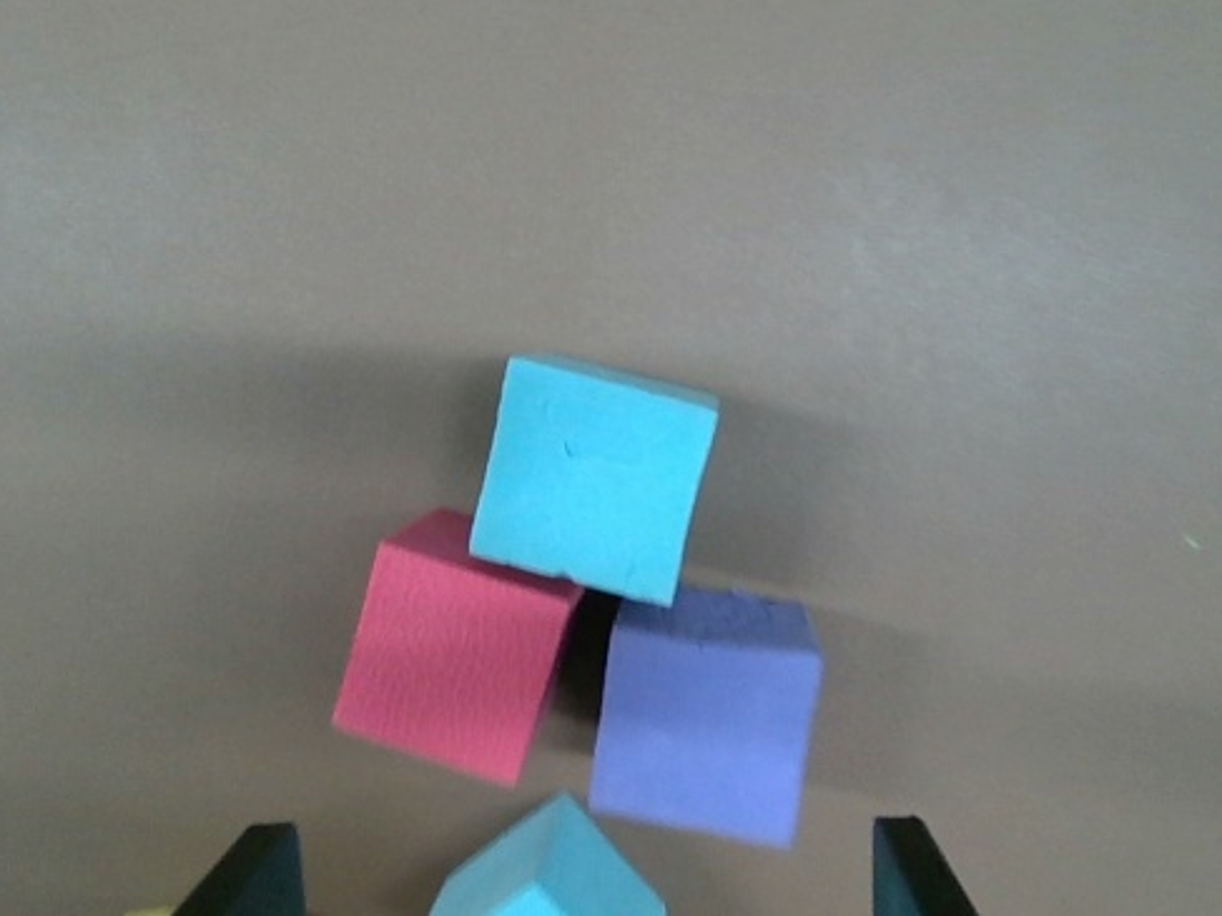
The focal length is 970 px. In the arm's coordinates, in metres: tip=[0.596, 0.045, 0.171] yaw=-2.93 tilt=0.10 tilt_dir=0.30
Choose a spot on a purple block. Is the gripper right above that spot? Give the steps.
Purple block: pixel (711, 686)
Going straight down, the gripper lands at: (655, 629)
Error right in the picture ≈ 0.017 m
Error up in the picture ≈ -0.017 m
Picture right, in the arm's axes = (cos(yaw), sin(yaw)) = (cos(-2.93), sin(-2.93)) = (-0.978, -0.210)
Picture up, in the arm's axes = (-sin(yaw), cos(yaw)) = (0.210, -0.978)
Move = error right × picture right + error up × picture up = 0.017 × (-0.978, -0.210) + (-0.017) × (0.210, -0.978) = (-0.020, 0.013) m
Target = tip + move = (0.596, 0.045) + (-0.020, 0.013) = (0.576, 0.058) m
Length of the move = √((-0.020)² + 0.013²) = 0.024 m
Lined up (within 0.02 m)? 0.024 ≥ 0.02, so no
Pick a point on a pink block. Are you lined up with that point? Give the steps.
Pink block: pixel (460, 636)
Going straight down, the gripper lands at: (655, 629)
Error right in the picture ≈ -0.057 m
Error up in the picture ≈ -0.001 m
Picture right, in the arm's axes = (cos(yaw), sin(yaw)) = (cos(-2.93), sin(-2.93)) = (-0.978, -0.210)
Picture up, in the arm's axes = (-sin(yaw), cos(yaw)) = (0.210, -0.978)
Move = error right × picture right + error up × picture up = -0.057 × (-0.978, -0.210) + (-0.001) × (0.210, -0.978) = (0.056, 0.013) m
Target = tip + move = (0.596, 0.045) + (0.056, 0.013) = (0.652, 0.058) m
Length of the move = √(0.056² + 0.013²) = 0.057 m
Lined up (within 0.02 m)? 0.057 ≥ 0.02, so no
